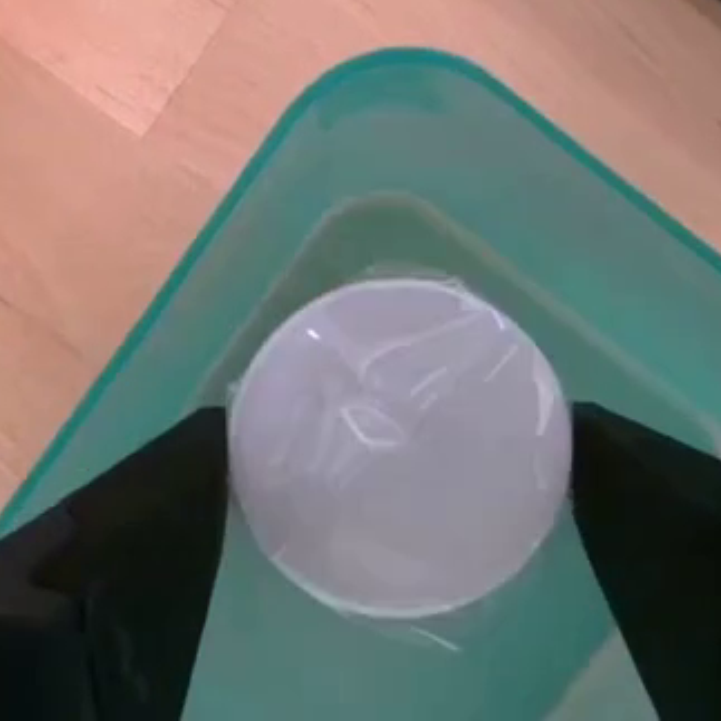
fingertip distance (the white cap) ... 0.023 m.
